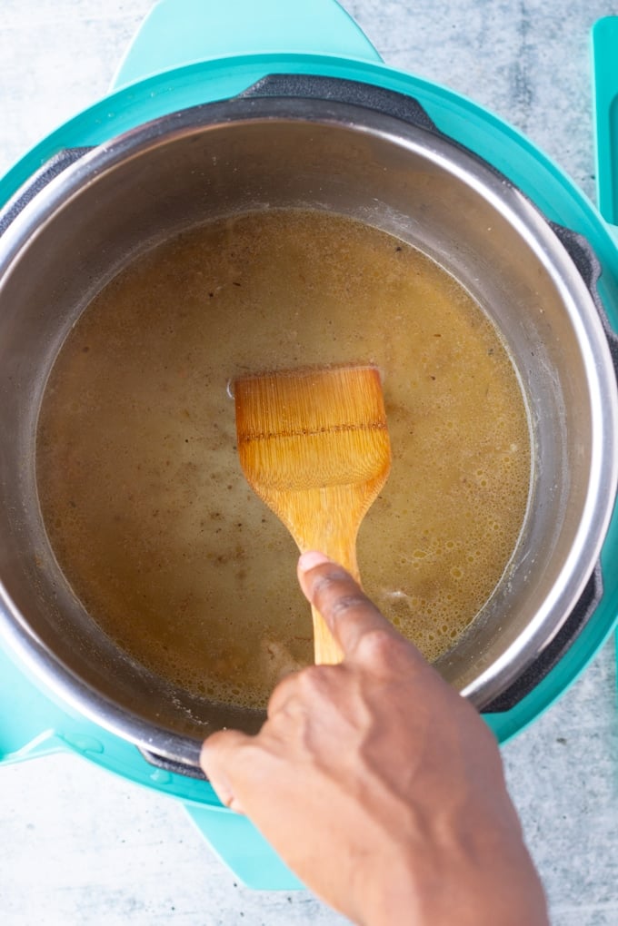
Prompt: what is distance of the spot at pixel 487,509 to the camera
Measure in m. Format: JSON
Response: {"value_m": 0.572}

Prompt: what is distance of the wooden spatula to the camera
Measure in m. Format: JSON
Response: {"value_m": 0.546}

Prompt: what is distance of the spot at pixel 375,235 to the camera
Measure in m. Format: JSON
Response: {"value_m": 0.583}

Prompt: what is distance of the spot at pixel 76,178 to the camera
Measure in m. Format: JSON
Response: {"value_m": 0.480}

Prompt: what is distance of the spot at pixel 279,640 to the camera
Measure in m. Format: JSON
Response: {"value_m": 0.560}

